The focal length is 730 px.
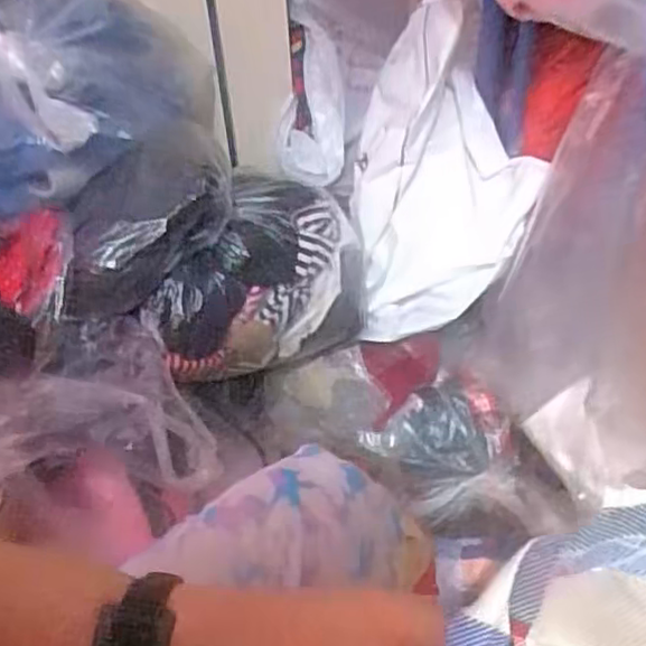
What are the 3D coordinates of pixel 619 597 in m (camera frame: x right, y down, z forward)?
(0.114, 0.106, 0.278)

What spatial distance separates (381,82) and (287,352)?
33.4cm

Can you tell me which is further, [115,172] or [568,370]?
[568,370]

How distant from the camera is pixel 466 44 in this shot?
801 millimetres

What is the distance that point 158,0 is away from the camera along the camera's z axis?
2.447 ft

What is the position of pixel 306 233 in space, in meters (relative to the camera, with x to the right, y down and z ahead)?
(-0.016, -0.086, 0.711)

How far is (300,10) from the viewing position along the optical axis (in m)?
0.862

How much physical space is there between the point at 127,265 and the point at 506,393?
44.8 cm

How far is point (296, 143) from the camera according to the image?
88.2cm

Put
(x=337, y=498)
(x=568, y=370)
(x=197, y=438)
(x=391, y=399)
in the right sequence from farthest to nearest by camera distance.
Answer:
1. (x=391, y=399)
2. (x=568, y=370)
3. (x=197, y=438)
4. (x=337, y=498)

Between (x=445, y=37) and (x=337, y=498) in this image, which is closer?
(x=337, y=498)

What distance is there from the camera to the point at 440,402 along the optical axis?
886 mm

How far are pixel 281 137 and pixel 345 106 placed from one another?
83 millimetres

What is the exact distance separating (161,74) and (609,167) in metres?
0.419

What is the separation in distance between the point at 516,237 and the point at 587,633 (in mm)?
544

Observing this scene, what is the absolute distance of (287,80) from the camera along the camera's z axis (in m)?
0.844

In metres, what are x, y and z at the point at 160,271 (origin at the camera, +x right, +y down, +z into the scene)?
(-0.140, -0.044, 0.631)

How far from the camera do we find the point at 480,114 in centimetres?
76.9

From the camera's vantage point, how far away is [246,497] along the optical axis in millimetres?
493

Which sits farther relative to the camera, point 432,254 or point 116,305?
point 432,254

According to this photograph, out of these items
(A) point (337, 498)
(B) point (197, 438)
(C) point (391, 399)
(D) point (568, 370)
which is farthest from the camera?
(C) point (391, 399)

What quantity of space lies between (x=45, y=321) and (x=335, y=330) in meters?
0.318

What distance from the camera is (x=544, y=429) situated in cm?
78.4
